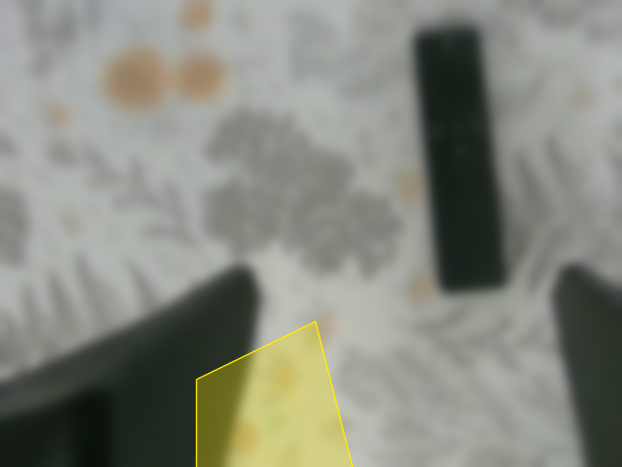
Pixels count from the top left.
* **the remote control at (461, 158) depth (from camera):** 35.2 centimeters
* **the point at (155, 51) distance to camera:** 40.6 centimeters
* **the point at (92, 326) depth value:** 41.1 centimeters
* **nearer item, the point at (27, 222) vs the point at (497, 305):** The point at (497, 305)
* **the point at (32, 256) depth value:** 42.0 centimeters
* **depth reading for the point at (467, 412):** 36.2 centimeters
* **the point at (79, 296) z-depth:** 41.3 centimeters
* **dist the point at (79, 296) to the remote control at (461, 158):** 24.0 centimeters
